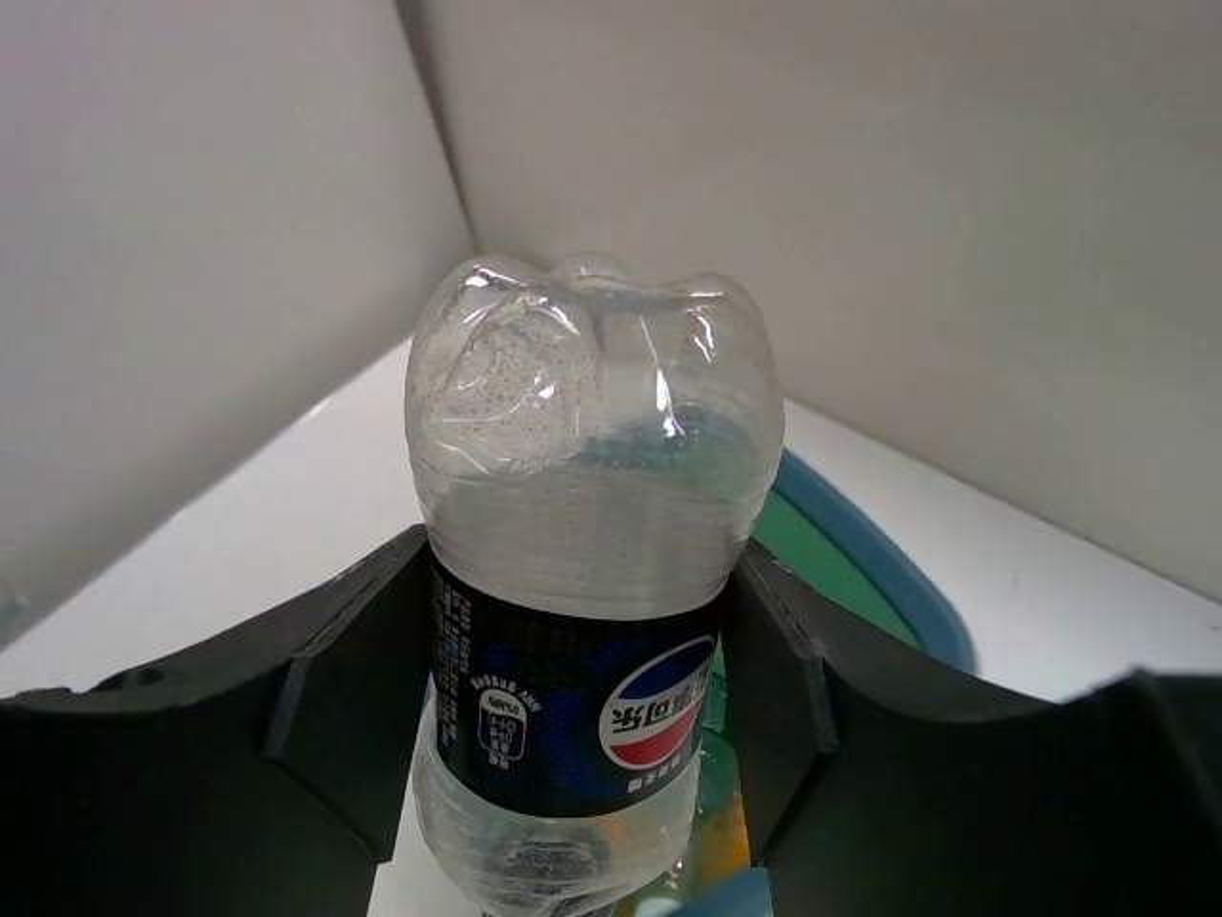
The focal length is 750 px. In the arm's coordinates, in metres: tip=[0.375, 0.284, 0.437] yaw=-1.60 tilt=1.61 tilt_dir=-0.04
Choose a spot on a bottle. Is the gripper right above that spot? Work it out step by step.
Bottle: at (596, 421)
Spot straight below the gripper: (579, 553)
Gap right in the image ≈ 0.009 m
Gap up in the image ≈ -0.004 m
Image right, in the arm's axes = (cos(yaw), sin(yaw)) = (cos(-1.60), sin(-1.60)) = (-0.029, -1.000)
Image up, in the arm's axes = (-sin(yaw), cos(yaw)) = (1.000, -0.029)
Move = gap right × image right + gap up × image up = 0.009 × (-0.029, -1.000) + (-0.004) × (1.000, -0.029) = (-0.004, -0.009) m
Target = tip + move = (0.375, 0.284) + (-0.004, -0.009) = (0.371, 0.275) m
Distance to move = √((-0.004)² + (-0.009)²) = 0.010 m
Lined up (within 0.02 m)? 0.010 < 0.02, so yes
